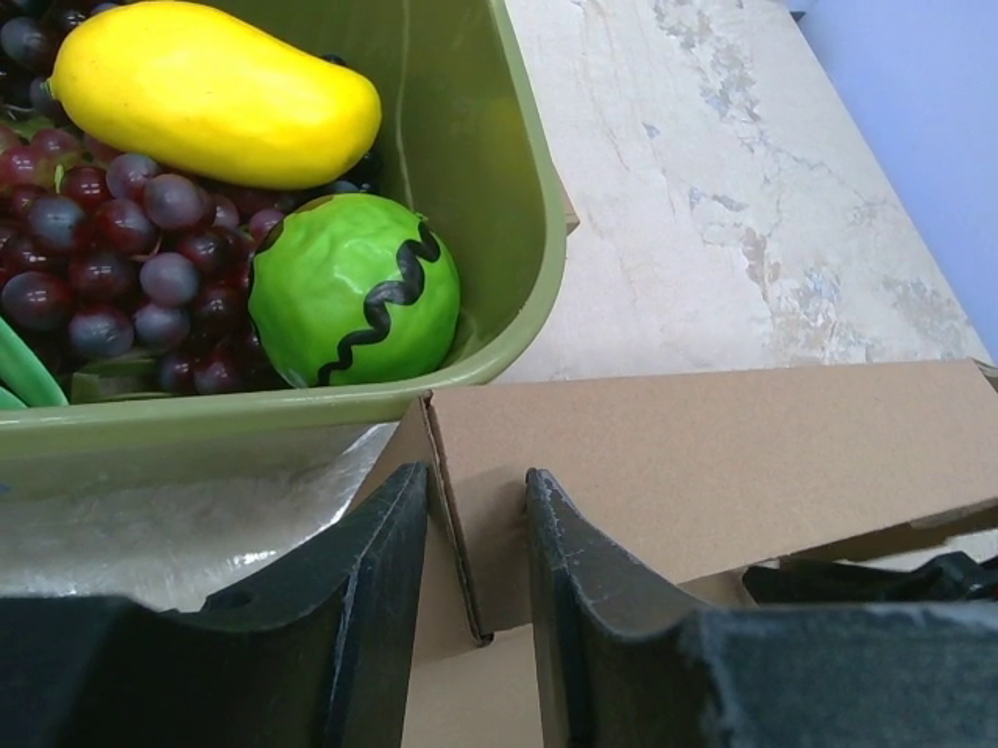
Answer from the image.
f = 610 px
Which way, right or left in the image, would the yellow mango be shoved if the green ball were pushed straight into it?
left

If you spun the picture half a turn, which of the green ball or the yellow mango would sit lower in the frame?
the yellow mango

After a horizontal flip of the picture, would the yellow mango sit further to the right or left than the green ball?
right

